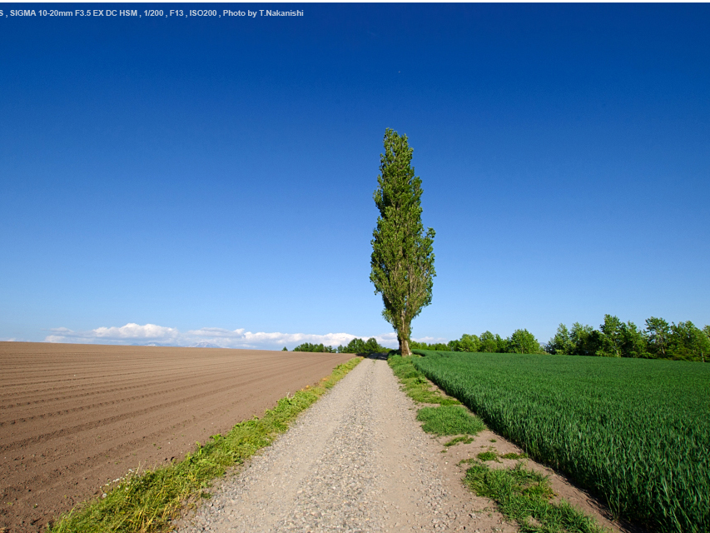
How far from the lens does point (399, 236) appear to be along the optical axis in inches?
1379

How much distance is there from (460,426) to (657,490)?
5381 millimetres

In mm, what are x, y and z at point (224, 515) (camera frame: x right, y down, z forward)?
(-1914, 3645, 4482)

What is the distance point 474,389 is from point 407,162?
103 feet

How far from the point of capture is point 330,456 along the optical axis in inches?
273

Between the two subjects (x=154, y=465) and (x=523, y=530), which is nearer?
(x=523, y=530)

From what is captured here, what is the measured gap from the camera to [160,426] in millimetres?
8466

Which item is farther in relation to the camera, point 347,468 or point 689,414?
point 689,414

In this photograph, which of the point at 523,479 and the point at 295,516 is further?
the point at 523,479

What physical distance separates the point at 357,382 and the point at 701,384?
19876 millimetres

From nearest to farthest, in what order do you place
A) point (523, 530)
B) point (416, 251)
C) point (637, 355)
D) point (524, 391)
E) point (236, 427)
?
1. point (523, 530)
2. point (236, 427)
3. point (524, 391)
4. point (416, 251)
5. point (637, 355)

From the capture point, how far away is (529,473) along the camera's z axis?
5711 mm

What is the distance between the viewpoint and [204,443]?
290 inches

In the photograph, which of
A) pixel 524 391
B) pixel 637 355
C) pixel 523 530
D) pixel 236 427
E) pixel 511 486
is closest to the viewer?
pixel 523 530

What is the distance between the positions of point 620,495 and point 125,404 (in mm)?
13628

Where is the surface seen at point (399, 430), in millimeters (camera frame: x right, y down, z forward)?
(1328, 4998, 9348)

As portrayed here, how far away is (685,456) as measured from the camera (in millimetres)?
5017

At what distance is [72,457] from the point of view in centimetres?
616

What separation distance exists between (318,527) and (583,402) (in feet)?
32.4

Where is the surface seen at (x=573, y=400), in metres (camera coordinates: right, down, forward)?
(7.42, 4.56, 10.56)

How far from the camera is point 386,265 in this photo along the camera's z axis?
115 feet

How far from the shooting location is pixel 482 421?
9.28m

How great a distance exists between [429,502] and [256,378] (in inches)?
685
